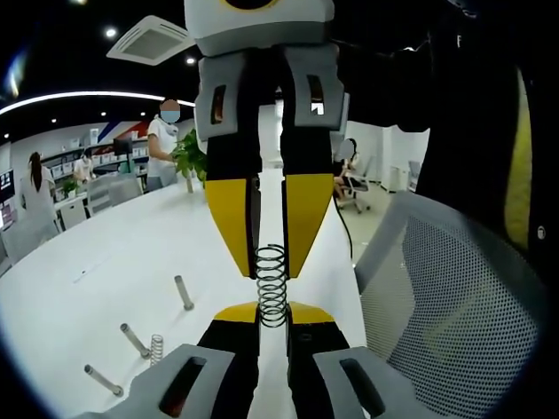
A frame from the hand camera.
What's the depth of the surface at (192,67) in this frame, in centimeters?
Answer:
roughly 291.3 cm
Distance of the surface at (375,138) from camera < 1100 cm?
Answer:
yes
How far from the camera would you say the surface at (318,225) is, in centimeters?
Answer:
roughly 7.8 cm
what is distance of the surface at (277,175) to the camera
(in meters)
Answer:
roughly 1.492 m
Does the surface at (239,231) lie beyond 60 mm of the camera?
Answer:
yes
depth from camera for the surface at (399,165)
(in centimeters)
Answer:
roughly 378.0 cm
